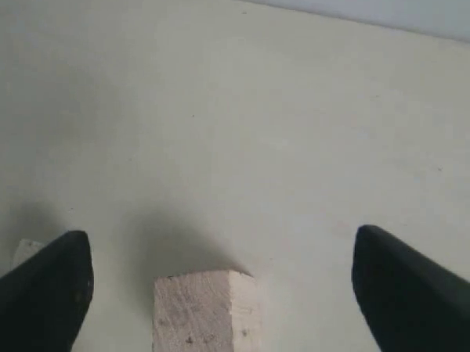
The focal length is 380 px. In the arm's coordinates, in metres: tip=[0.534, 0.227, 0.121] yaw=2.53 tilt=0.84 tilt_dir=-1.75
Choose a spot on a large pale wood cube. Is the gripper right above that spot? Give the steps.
Large pale wood cube: pixel (207, 312)
Going straight down, the gripper lands at: (315, 285)
Gap right in the image ~ -0.052 m
Gap up in the image ~ -0.017 m
Image right, in the arm's axes = (cos(yaw), sin(yaw)) = (cos(2.53), sin(2.53)) = (-0.819, 0.574)
Image up, in the arm's axes = (-sin(yaw), cos(yaw)) = (-0.574, -0.819)
Move = gap right * image right + gap up * image up = -0.052 * (-0.819, 0.574) + (-0.017) * (-0.574, -0.819) = (0.052, -0.016) m
Target = tip + move = (0.534, 0.227) + (0.052, -0.016) = (0.586, 0.211) m
Length of the move = sqrt(0.052**2 + (-0.016)**2) = 0.054 m
Lined up (within 0.02 m)? 0.054 >= 0.02, so no
